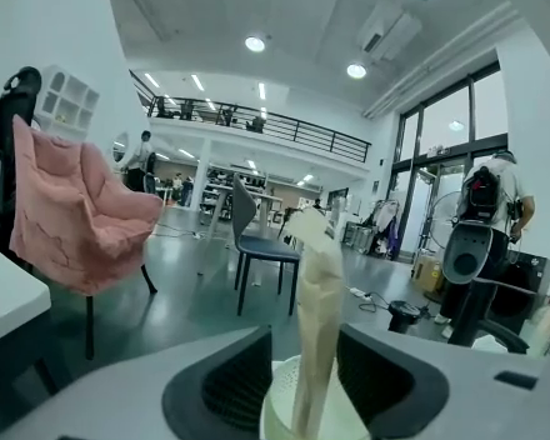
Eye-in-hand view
- Guess how far the point at 235,291 is from the lens.
- Approximately 1.34 m.
- Checking: how far is the point at 203,106 from my camera right now?
- Roughly 5.91 m.
- From the camera, how far is the point at 408,99?
- Somewhere near 3.94 m.
- Could you check which is nearer to the camera, the point at 133,279 or the point at 374,268?
- The point at 133,279, it seems.
- Estimate the distance from the camera to the point at 293,124.
- It's 5.91 m away.
- How far is the point at 370,111 from where the picture was taken?
- Looks like 5.47 m.
